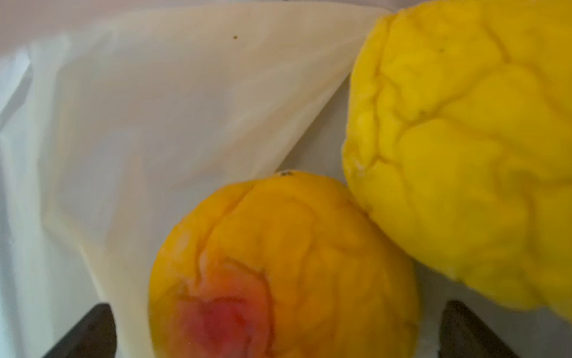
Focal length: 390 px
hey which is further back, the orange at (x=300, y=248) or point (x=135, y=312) point (x=135, y=312)
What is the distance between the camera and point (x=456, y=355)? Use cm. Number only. 9.6
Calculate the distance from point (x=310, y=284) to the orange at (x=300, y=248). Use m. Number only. 0.007
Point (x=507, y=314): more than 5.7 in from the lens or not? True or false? false
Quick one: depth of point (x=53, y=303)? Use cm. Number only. 16.4
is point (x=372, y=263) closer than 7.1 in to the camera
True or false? true
